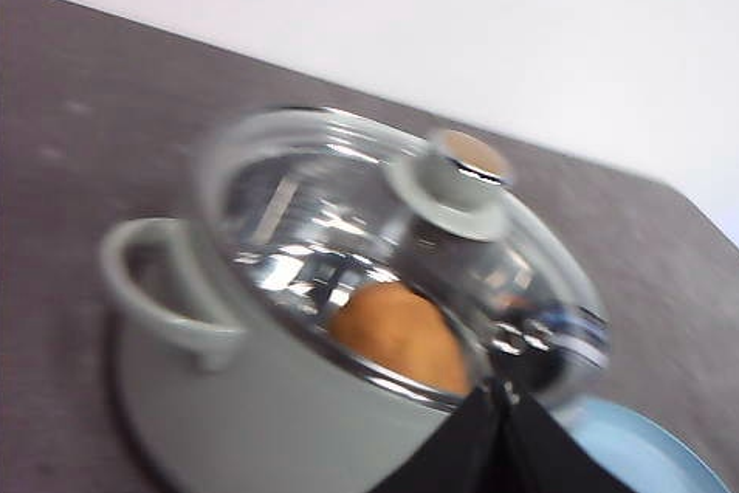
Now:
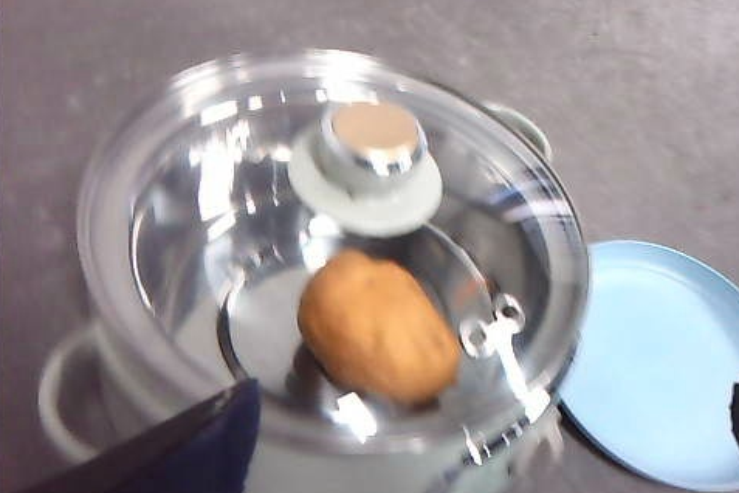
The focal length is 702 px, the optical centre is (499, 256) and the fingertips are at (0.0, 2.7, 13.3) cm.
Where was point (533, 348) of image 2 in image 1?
[544, 394]
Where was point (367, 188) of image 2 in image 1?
[453, 193]
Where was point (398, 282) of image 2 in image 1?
[432, 316]
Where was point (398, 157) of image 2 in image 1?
[488, 174]
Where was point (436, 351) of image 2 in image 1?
[449, 379]
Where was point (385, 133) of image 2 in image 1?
[482, 161]
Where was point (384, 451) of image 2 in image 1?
[403, 393]
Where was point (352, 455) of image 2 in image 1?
[377, 385]
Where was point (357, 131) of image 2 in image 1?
[461, 152]
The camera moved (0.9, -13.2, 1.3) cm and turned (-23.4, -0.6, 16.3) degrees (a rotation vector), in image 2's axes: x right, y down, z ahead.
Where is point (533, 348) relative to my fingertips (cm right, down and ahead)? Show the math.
Same point in image 1: (544, 394)
Lens distortion: small
With the camera's turn undone = (544, 394) rotated by (23.4, 0.6, -16.3) degrees = (548, 87)
Parallax in y = 87 − 348 = -261 px
Pixels from centre = 87 − 256 = -169 px
Depth = (focal length × move down − pixels from centre × move ahead) / parallax = (702 × (-13.2) − (-169) × 1.3) / (-261) = (-9266.4 − (-219.7)) / (-261) = -9046.7 / (-261) = 34.7 cm
Right of the camera = (x − centre x) × depth / focal length = (533 − 499) × 34.7 / 702 = 1.7 cm
Down from the camera = (y − centre y) × depth / focal length = (348 − 256) × 34.7 / 702 = 4.5 cm
Offset = (right, down, depth) − fingertips = (1.7, 4.5, 34.7) − (0.0, 2.7, 13.3) = (1.7, 1.8, 21.4) cm
Between the fingers? no
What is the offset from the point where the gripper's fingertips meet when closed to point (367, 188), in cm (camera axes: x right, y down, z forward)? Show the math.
Same point in image 1: (453, 193)
Lens distortion: small
With the camera's turn undone = (453, 193) rotated by (23.4, 0.6, -16.3) degrees = (393, -103)
Parallax in y = -103 − 188 = -291 px
Pixels from centre = -103 − 256 = -359 px
Depth = (focal length × move down − pixels from centre × move ahead) / parallax = (702 × (-13.2) − (-359) × 1.3) / (-291) = (-9266.4 − (-466.7)) / (-291) = -8799.7 / (-291) = 30.2 cm
Right of the camera = (x − centre x) × depth / focal length = (367 − 499) × 30.2 / 702 = -5.7 cm
Down from the camera = (y − centre y) × depth / focal length = (188 − 256) × 30.2 / 702 = -2.9 cm
Offset = (right, down, depth) − fingertips = (-5.7, -2.9, 30.2) − (0.0, 2.7, 13.3) = (-5.7, -5.6, 16.9) cm
Between the fingers? no
